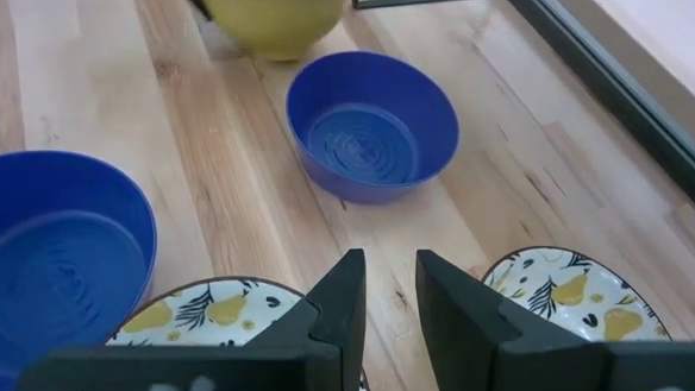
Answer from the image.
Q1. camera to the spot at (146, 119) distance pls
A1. It's about 27.3 centimeters away.

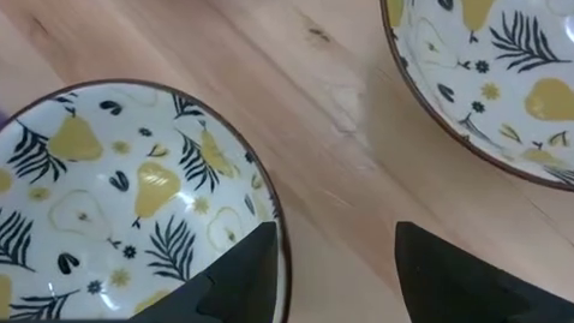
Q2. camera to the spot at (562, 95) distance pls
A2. It's about 14.6 centimeters away.

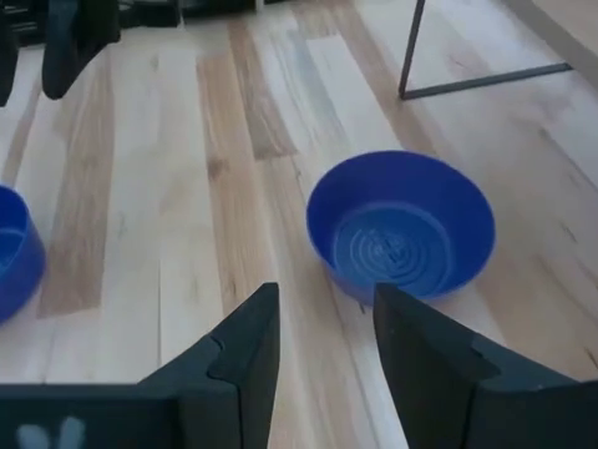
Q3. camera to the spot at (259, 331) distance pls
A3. It's about 7.7 centimeters away.

